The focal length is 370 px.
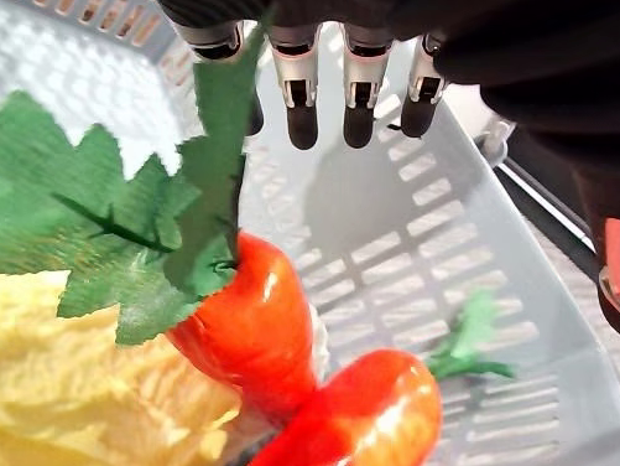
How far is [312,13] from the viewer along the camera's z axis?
0.08 m

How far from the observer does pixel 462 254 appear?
8.00 inches

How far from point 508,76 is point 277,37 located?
0.06m

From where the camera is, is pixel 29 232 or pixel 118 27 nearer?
pixel 29 232

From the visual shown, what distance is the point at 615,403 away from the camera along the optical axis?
0.14 meters

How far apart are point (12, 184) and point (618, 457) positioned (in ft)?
0.73

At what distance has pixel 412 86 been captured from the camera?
0.463 feet

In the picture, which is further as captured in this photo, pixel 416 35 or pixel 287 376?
pixel 287 376

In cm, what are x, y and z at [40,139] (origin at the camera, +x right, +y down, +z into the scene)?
(-6.9, -2.4, 10.3)

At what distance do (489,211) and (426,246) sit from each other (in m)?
0.04

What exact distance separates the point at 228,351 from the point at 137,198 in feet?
0.18

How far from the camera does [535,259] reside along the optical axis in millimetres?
177

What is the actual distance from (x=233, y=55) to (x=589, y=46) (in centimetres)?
7.9

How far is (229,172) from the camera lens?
0.09 meters

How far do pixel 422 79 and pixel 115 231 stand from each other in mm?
117

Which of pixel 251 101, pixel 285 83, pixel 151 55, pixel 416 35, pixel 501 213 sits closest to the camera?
pixel 416 35

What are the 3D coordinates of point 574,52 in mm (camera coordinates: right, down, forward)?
(47, -32, 63)

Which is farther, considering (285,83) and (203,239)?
(285,83)

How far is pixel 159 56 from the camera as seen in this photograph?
0.33 metres

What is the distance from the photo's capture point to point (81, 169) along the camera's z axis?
0.10 meters

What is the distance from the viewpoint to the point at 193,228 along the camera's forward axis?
0.337 feet

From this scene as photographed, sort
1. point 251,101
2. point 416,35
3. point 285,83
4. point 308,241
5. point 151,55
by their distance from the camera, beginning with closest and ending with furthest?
point 416,35
point 251,101
point 285,83
point 308,241
point 151,55

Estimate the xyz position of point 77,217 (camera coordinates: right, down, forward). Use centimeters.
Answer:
(-6.2, -0.4, 10.5)
